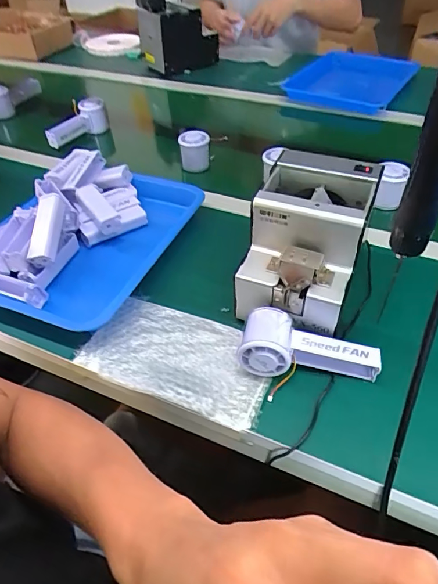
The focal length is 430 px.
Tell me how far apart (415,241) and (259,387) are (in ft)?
0.713

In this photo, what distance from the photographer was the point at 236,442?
456mm

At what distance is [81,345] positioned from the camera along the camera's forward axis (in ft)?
1.726

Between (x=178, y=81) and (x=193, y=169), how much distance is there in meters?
0.717

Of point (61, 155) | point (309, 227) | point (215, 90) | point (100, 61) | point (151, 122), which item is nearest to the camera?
point (309, 227)

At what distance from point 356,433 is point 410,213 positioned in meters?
0.220

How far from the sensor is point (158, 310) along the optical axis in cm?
55.9

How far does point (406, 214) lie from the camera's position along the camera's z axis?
1.217ft

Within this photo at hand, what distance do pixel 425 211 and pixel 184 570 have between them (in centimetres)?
30.9

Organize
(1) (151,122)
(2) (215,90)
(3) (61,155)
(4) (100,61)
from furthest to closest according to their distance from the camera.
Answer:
(4) (100,61) > (1) (151,122) > (2) (215,90) > (3) (61,155)

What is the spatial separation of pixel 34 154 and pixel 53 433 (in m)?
0.795

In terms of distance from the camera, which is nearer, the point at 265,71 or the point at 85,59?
the point at 265,71

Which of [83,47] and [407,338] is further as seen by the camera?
[83,47]

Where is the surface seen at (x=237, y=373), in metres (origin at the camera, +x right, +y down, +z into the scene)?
(0.021, 0.092, 0.483)

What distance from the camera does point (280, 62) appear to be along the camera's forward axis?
142.9 centimetres

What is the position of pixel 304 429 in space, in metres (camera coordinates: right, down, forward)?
(0.087, 0.141, 0.439)

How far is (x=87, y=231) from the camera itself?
2.190 feet

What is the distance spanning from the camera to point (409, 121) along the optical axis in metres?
1.019

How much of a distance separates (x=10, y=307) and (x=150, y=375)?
8.19 inches

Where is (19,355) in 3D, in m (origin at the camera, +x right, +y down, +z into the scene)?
(-0.268, 0.086, 0.579)

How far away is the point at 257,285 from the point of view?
48.0 cm

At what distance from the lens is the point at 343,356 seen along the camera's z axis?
465mm

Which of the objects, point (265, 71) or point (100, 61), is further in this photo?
point (100, 61)
